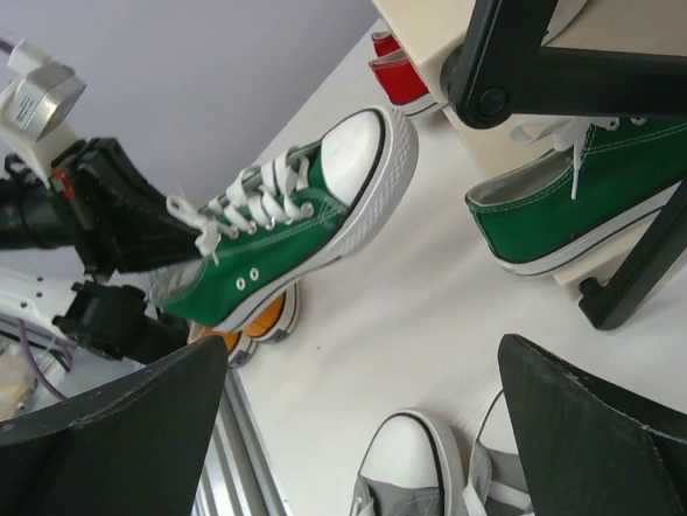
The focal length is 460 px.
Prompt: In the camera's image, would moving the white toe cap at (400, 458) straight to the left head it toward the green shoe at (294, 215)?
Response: yes

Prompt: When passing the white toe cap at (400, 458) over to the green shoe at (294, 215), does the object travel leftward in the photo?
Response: yes

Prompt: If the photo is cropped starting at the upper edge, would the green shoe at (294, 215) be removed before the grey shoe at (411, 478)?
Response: yes

